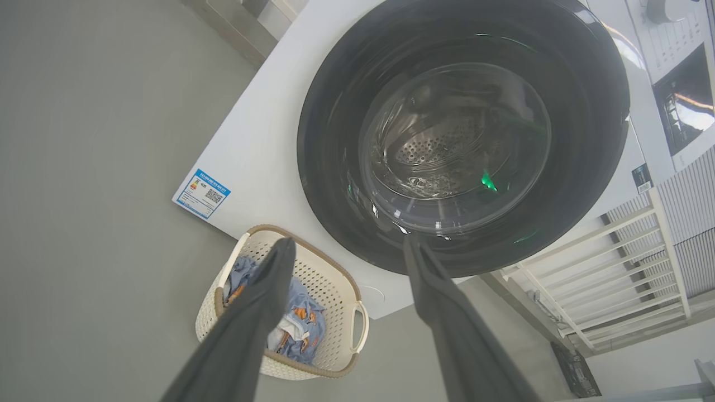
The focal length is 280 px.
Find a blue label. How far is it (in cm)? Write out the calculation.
Location: (201, 193)
Endpoints: (186, 184), (217, 206)
Size in the image = √((217 − 186)² + (206 − 184)²) = 38 px
Real size ≈ 6.6 cm
Depth = focal length × real size ÷ size in the image = 280 × 6.6 ÷ 38 = 48.6 cm
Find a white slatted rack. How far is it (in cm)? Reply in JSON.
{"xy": [615, 268], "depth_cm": 154.1}
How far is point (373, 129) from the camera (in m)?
0.433
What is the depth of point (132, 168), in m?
0.518
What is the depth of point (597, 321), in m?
1.811
